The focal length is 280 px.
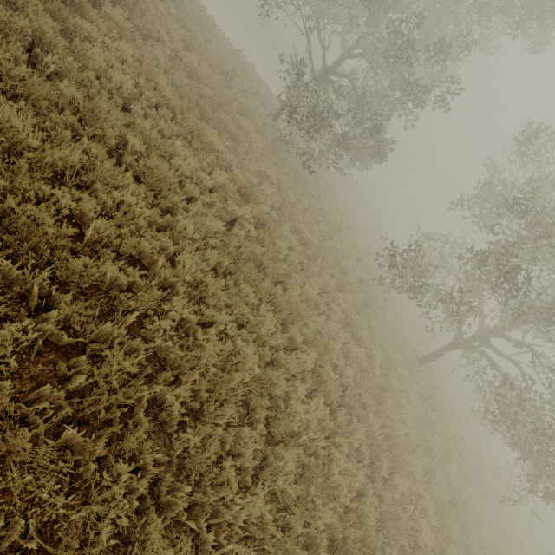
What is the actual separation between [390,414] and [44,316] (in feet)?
27.1

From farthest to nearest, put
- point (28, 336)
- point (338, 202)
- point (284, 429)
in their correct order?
1. point (338, 202)
2. point (284, 429)
3. point (28, 336)

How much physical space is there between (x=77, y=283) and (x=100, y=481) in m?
2.23

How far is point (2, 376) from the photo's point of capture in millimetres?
2639

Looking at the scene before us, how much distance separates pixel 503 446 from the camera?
2628 cm

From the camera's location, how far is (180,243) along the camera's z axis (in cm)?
523

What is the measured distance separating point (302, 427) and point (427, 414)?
858cm

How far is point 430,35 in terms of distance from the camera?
645 inches

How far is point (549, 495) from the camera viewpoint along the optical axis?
8133 millimetres

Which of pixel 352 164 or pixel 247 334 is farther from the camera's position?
pixel 352 164

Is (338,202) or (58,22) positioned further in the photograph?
(338,202)

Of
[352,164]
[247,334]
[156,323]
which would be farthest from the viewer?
[352,164]

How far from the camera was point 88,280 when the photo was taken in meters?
3.55

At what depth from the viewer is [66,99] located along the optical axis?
4652 millimetres

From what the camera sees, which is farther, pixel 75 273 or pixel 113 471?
pixel 75 273

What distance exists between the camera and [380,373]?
1006cm

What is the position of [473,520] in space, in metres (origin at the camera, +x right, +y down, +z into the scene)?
(6.77, 8.42, 9.61)

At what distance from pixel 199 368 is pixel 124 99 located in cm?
612

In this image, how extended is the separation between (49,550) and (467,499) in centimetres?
1342

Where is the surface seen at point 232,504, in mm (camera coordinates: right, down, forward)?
(-554, 2814, 3443)

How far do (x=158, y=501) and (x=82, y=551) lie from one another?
86 centimetres

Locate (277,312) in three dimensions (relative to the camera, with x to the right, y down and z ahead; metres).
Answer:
(0.01, 0.82, 6.44)
